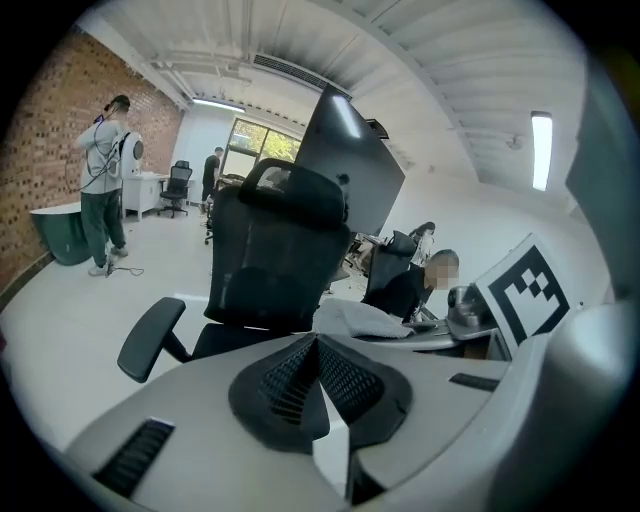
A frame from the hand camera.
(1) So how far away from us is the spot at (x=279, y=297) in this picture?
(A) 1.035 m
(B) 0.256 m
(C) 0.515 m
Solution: C
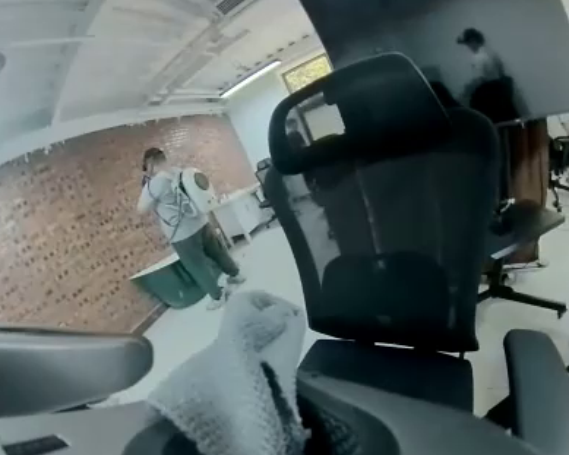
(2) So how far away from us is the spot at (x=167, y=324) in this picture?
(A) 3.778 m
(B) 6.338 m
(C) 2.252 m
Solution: C
